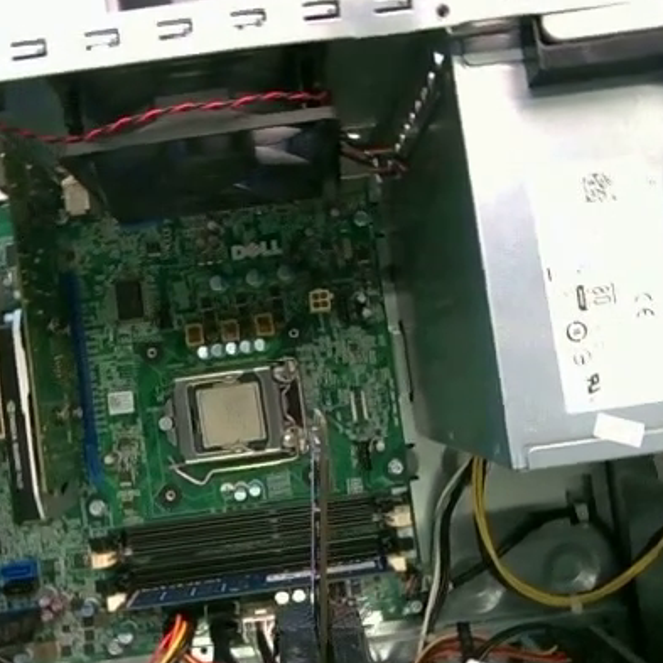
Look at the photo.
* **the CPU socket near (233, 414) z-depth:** 34.4 cm
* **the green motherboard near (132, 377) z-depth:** 35.0 cm
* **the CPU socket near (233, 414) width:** 4.5 cm
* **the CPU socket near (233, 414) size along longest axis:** 6.6 cm
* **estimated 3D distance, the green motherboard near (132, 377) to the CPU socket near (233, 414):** 5.7 cm
